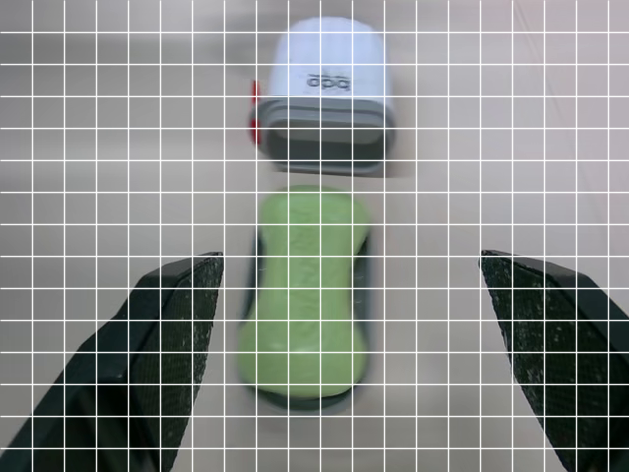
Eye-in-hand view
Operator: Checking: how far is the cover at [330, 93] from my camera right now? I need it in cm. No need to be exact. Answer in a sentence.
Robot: From where the picture was taken, the cover at [330, 93] is about 17 cm away.
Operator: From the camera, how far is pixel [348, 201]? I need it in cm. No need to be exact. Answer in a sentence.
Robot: Pixel [348, 201] lies at roughly 16 cm from the camera.
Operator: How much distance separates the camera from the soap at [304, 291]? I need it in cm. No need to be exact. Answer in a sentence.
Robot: From the viewpoint of this photo, the soap at [304, 291] is 14 cm away.
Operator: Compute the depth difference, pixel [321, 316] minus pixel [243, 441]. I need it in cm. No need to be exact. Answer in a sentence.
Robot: Behind pixel [243, 441], at a greater camera distance, sits pixel [321, 316], by 2 cm.
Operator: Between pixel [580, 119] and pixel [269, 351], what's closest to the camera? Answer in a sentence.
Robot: Of the two, pixel [580, 119] and pixel [269, 351], the one nearest the camera is pixel [269, 351].
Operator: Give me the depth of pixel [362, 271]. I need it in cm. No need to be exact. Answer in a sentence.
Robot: The distance between the lens and pixel [362, 271] is 16 cm.
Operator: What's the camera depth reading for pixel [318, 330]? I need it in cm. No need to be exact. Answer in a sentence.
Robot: By my estimate, pixel [318, 330] is 14 cm from the camera.
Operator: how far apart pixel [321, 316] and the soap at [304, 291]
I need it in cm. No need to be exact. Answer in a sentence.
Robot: Measured point to point, pixel [321, 316] and the soap at [304, 291] are 1 cm apart.
